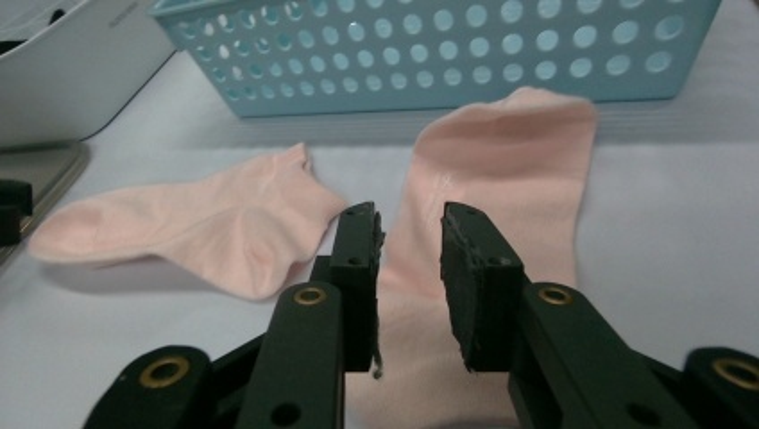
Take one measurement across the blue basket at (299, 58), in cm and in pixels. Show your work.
Physical size ~ 26.2 cm
Edge pixels: (194, 58), (693, 58)
Size in the image = 693 - 194 = 499 px
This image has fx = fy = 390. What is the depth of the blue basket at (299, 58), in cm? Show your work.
Depth = focal length * physical size / size in the image = 390 * 26.2 / 499 = 20.5 cm
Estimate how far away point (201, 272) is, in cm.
19.1
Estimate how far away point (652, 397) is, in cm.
4.9
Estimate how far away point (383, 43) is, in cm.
19.7
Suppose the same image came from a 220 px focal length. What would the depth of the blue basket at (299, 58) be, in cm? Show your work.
Depth = focal length * physical size / size in the image = 220 * 26.2 / 499 = 11.6 cm
